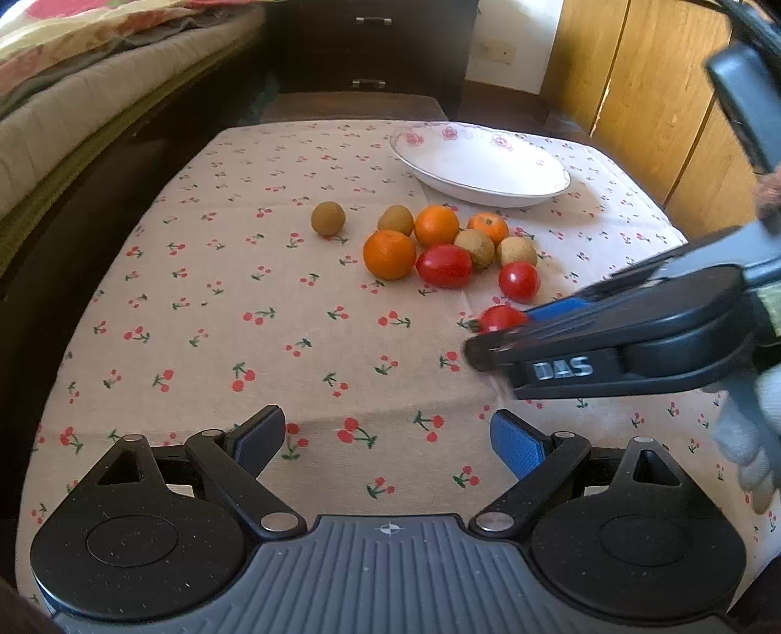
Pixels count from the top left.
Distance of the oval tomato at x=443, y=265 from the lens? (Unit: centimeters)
23.2 cm
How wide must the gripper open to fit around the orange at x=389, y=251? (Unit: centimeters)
3.5 cm
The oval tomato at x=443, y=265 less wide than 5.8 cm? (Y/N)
Y
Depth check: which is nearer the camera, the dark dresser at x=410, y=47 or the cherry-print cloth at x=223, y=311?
the cherry-print cloth
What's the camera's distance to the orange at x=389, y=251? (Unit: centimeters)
22.8 cm
